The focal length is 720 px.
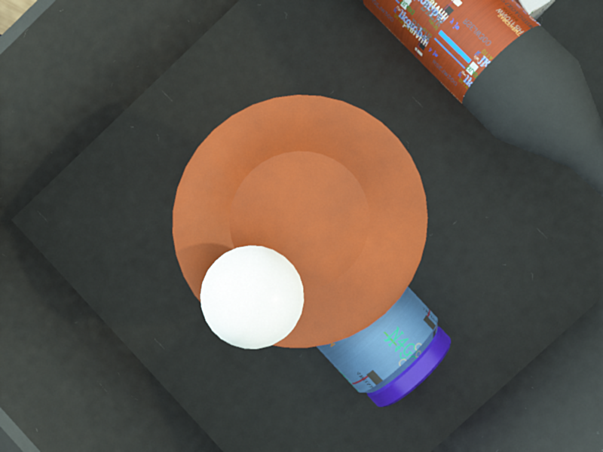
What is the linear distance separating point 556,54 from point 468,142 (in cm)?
12.3

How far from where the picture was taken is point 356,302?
1.673 ft

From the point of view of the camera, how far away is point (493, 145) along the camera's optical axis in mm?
593

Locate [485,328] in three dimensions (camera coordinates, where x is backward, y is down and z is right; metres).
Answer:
(-0.594, 0.085, 0.152)

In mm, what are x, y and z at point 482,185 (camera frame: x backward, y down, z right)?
(-593, -33, 149)

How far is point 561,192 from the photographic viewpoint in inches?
23.22

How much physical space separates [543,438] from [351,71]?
12.61 inches

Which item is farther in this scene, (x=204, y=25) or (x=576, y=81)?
(x=204, y=25)

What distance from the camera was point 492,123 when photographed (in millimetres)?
507

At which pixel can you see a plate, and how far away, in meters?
(307, 209), 0.502 meters

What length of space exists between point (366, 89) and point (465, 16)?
0.12 meters

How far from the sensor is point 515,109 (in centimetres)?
48.7

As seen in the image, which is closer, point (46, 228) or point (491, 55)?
point (491, 55)

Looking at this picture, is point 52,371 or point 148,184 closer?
point 52,371

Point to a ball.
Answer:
(252, 297)

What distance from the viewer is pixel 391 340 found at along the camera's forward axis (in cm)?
51.6

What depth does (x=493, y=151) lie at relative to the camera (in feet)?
1.94

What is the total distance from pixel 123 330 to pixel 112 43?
0.814ft

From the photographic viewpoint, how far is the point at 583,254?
0.59 metres
